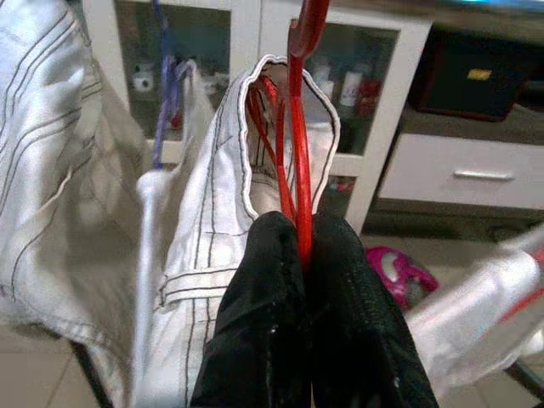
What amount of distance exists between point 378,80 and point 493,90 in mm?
302

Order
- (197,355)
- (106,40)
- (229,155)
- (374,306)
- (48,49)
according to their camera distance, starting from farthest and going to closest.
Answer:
(106,40) > (48,49) > (229,155) > (197,355) > (374,306)

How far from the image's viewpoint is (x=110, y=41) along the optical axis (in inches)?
29.84

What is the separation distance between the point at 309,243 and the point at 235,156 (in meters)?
0.069

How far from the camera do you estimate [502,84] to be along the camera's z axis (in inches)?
33.67

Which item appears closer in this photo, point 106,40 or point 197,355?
point 197,355

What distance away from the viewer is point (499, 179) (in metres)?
0.922

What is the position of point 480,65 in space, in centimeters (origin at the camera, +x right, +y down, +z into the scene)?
(51.4, -32.1, 83.4)

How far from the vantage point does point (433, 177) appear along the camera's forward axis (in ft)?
3.070

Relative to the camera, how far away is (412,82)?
0.890 meters

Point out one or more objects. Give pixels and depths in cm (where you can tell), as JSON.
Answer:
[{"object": "white garment", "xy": [221, 212], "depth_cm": 13.3}, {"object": "thin red hanger", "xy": [297, 127]}]

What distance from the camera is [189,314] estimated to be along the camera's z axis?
0.110m

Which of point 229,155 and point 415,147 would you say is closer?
point 229,155

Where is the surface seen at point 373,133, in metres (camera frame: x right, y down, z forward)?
(0.266, -0.164, 0.885)

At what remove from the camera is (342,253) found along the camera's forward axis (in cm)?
7.2

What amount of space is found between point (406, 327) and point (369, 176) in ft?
3.047

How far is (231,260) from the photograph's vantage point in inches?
4.80

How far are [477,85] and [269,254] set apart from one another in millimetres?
989
